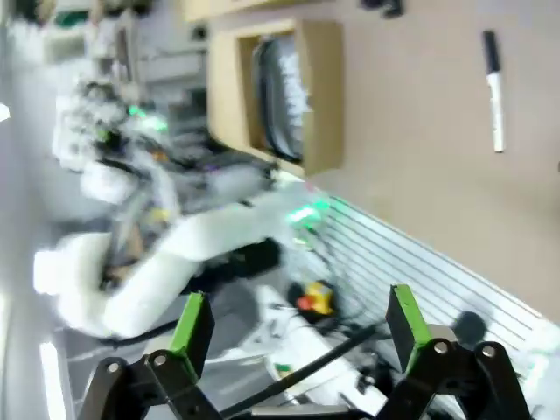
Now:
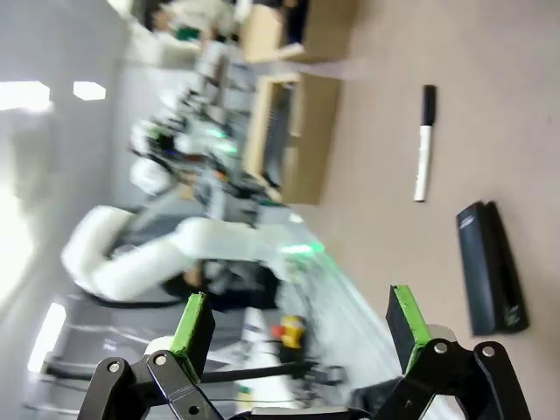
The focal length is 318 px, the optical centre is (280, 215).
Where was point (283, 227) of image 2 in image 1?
[278, 196]
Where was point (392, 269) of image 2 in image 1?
[472, 220]
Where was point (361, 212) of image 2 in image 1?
[415, 167]
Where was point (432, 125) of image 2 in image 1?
[500, 72]
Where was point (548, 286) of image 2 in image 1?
out of view
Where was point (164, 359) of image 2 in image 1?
on the gripper
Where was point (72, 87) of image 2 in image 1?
out of view
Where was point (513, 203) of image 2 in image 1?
out of view
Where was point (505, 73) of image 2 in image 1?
out of view
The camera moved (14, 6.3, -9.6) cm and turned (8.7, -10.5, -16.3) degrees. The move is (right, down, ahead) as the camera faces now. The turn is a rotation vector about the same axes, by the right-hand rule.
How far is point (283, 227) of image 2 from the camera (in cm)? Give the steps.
In image 1: (278, 196)
Lens distortion: small
Corrected for the turn = (278, 196) rotated by (-8.7, 10.5, 16.3) degrees = (335, 253)
Disparity in x = 335 - 283 = 52 px
Pixels from centre = 335 - 280 = 55 px
Depth = (focal length * move right - pixels from centre * move ahead) / disparity = (318 * 14 - 55 * (-9.6)) / 52 = (4452 - (-528)) / 52 = 4980 / 52 = 95.8 cm
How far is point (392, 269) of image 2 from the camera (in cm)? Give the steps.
In image 1: (472, 220)
Lens distortion: too large to triangulate
Depth ~ 39.2 cm
